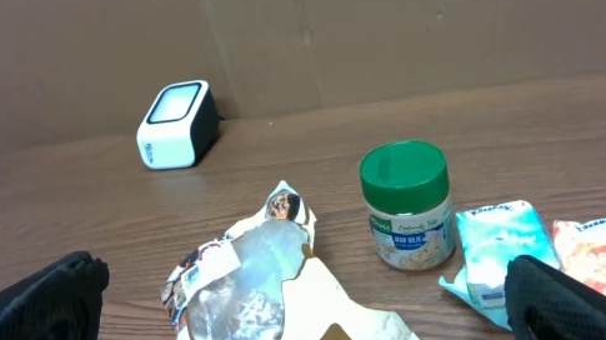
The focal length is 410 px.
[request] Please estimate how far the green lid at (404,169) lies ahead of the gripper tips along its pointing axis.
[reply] 18.8 cm
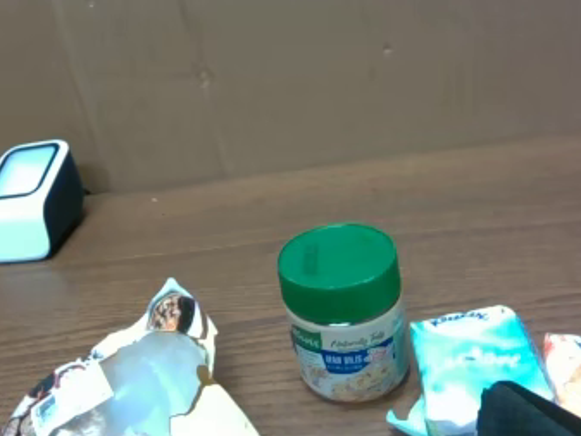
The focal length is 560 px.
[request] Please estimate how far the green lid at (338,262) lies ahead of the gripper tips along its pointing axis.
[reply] 18.9 cm
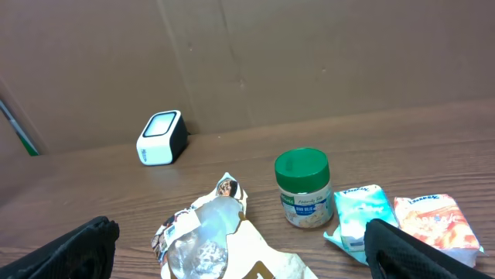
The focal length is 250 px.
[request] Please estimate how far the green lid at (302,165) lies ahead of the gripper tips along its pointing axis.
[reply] 18.8 cm
